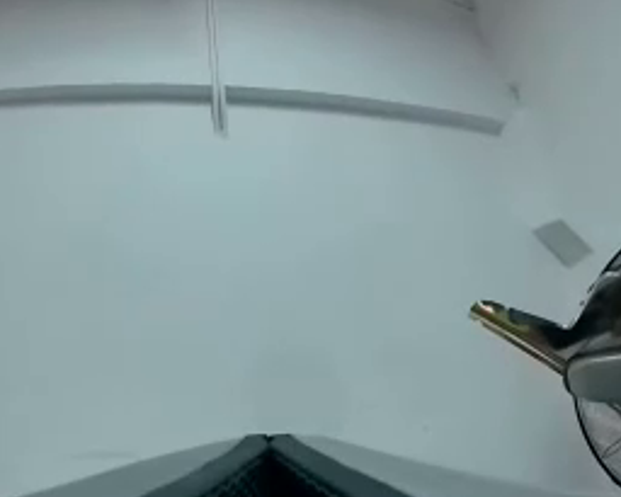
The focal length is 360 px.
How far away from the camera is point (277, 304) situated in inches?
39.76

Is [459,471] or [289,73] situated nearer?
[459,471]

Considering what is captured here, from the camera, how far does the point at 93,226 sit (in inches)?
36.41

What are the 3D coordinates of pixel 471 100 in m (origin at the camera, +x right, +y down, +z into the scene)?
(0.731, -0.659, 1.547)

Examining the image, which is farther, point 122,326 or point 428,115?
point 428,115

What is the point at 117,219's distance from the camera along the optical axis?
954 millimetres

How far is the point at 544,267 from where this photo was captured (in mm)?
1394

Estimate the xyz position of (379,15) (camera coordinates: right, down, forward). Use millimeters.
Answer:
(353, -1113, 1601)

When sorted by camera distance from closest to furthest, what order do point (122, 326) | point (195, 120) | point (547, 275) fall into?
point (122, 326) → point (195, 120) → point (547, 275)

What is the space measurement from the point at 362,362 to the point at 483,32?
6.346 ft

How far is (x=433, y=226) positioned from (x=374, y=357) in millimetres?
521

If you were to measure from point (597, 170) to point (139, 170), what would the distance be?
1.71 meters

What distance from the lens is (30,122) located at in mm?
970

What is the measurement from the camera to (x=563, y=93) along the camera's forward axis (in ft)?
4.71

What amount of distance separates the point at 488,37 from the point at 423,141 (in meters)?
1.00

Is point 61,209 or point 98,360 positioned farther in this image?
point 61,209

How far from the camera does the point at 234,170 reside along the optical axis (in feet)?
3.69

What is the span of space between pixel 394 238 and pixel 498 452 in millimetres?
782

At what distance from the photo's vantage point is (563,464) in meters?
1.11

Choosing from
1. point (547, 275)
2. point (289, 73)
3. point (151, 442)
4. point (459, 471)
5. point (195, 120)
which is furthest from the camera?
point (547, 275)

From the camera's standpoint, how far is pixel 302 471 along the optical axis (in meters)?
0.09

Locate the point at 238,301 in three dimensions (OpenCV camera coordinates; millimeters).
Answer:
(-194, 147, 980)

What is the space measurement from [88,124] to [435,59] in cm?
149.8
